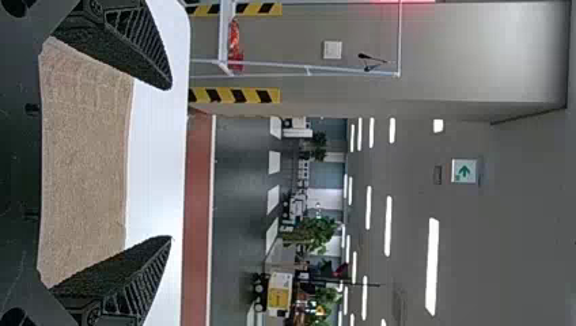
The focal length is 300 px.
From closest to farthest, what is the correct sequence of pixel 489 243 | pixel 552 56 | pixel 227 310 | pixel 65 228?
pixel 65 228
pixel 552 56
pixel 489 243
pixel 227 310

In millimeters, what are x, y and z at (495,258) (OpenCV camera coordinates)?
(1867, 876, 2627)

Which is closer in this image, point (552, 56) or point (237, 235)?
point (552, 56)

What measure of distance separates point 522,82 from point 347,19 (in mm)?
1239

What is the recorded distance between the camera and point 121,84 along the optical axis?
15.55 inches

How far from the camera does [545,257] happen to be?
2060 mm

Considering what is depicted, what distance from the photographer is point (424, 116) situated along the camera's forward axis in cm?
254.7

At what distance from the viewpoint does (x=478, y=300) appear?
2.84 m

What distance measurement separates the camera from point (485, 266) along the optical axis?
276.2 cm

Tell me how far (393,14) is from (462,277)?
2.83 m

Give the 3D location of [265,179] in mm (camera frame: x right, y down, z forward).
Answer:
(-500, 405, 6562)

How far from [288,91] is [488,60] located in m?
1.36

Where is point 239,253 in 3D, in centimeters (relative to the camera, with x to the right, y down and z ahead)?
(-75.1, 142.4, 456.8)

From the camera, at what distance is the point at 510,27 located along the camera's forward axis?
193.9 centimetres

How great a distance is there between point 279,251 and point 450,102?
6988mm

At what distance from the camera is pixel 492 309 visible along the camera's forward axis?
2.63m

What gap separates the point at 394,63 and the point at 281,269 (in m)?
5.41

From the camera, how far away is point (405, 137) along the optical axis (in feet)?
18.00

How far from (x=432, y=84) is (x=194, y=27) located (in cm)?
174.7

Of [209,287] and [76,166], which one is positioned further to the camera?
[209,287]

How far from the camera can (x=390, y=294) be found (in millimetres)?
6047

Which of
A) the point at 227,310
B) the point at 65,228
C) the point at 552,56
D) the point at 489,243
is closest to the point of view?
the point at 65,228

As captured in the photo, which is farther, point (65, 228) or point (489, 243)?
point (489, 243)
